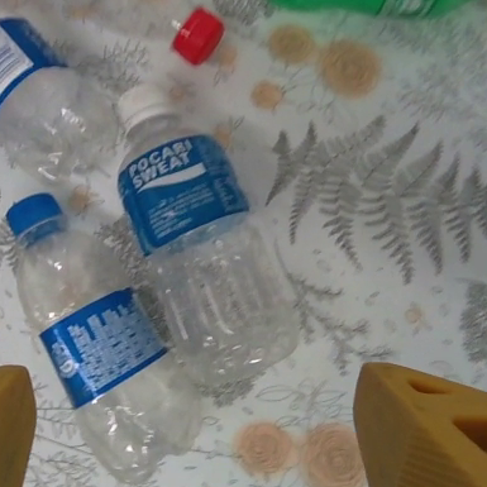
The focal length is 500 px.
(1) From the camera's perspective, is 'to the left of the white-capped Pocari Sweat bottle near (197, 248)' a wrong description of where the blue-capped bottle near (96, 356) is?
Solution: no
(2) Someone behind the camera is looking at the white-capped Pocari Sweat bottle near (197, 248). Which way should they turn their head to see the blue-capped bottle near (96, 356), right or left?
Solution: left
